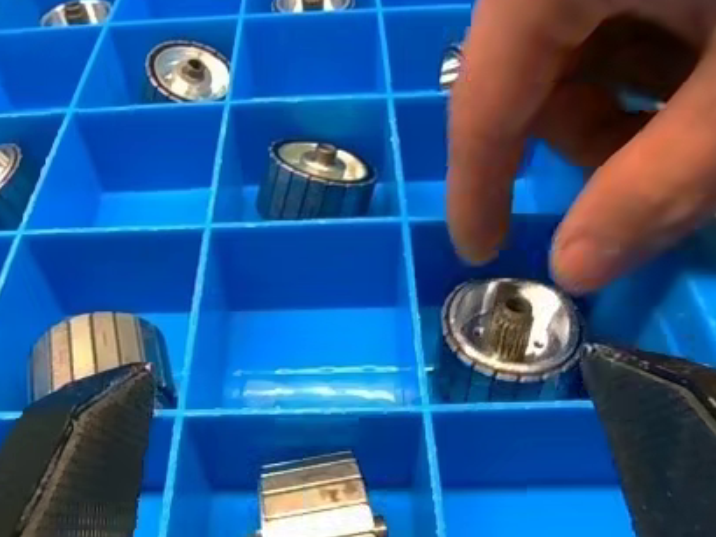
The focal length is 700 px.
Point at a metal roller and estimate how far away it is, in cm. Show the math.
Position in the image: (90, 343)
Edge pixels: (31, 353), (168, 361)
Size in the image = √((168 − 31)² + (361 − 353)²) = 137 px
Actual size ≈ 3.3 cm
Depth = focal length × actual size ÷ size in the image = 700 × 3.3 ÷ 137 = 16.9 cm
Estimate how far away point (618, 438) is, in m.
0.095
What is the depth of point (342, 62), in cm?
28.3
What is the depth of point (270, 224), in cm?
18.8
